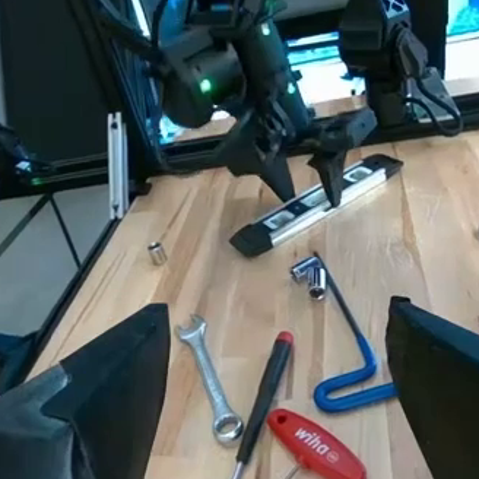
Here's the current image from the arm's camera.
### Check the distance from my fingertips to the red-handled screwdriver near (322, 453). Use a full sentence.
The red-handled screwdriver near (322, 453) sits 225 millimeters from the gripper's fingertips.

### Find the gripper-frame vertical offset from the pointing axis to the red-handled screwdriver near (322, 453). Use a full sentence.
The up/down move of the end effector in its own frame that lines it up with the red-handled screwdriver near (322, 453) is 174 millimeters down.

